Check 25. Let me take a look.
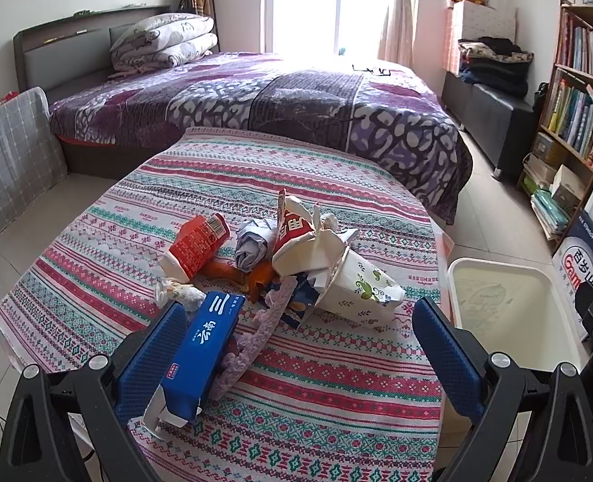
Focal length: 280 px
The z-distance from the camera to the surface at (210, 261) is 33.1 cm.
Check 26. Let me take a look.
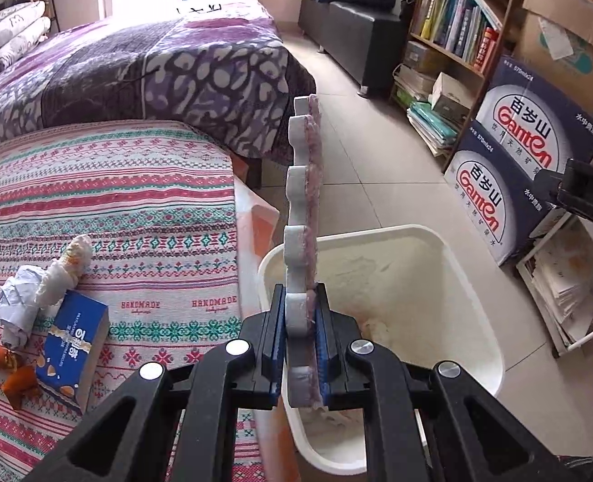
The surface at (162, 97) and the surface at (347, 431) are 65.6 cm apart.
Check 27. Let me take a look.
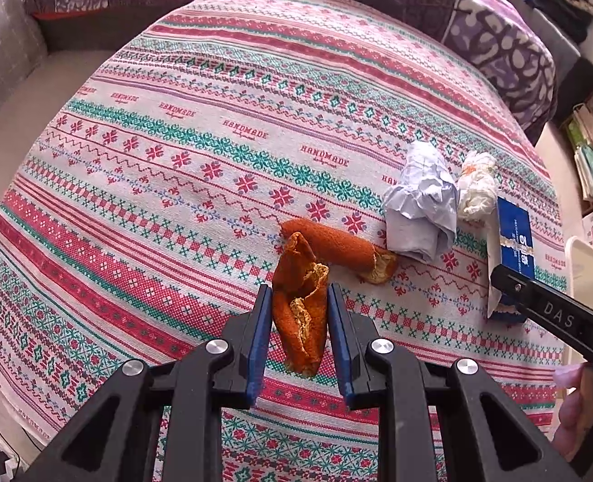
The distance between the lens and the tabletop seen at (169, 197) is 19.0 cm.
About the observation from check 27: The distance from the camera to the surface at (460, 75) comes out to 30.0 cm.
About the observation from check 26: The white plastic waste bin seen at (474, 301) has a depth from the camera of 25.9 cm.
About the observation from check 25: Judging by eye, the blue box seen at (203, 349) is 20.2 cm from the camera.
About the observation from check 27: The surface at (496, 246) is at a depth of 18.7 cm.
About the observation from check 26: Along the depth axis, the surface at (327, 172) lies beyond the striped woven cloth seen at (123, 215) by 49.6 cm.
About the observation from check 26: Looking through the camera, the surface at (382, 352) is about 7.5 cm away.
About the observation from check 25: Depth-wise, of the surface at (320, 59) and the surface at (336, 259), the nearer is the surface at (336, 259).
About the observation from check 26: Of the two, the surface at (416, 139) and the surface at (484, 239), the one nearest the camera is the surface at (484, 239).
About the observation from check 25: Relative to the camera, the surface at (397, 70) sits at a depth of 123.7 cm.
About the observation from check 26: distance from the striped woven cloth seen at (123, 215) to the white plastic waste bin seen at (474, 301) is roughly 40.2 cm
